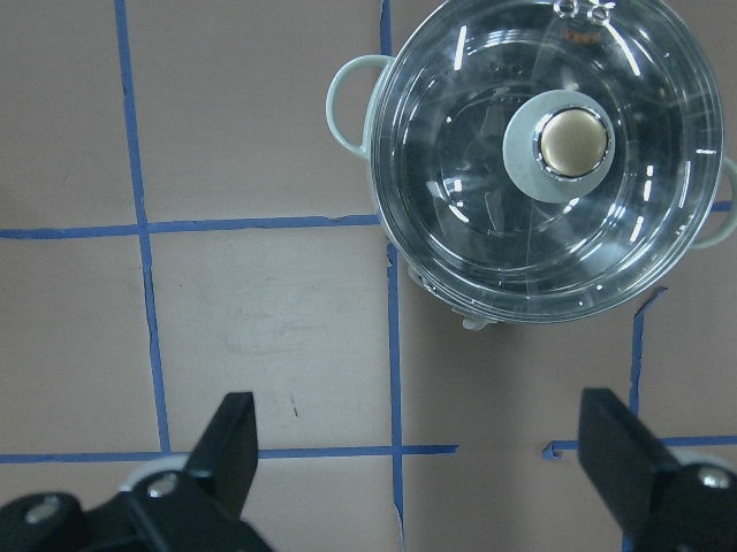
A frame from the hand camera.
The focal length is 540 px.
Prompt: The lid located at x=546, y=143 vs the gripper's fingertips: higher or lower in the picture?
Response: higher

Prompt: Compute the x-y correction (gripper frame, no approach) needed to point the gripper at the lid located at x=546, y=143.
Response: right: 8.1 centimeters; up: 8.1 centimeters

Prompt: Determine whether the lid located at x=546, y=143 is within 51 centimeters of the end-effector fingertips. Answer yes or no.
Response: yes

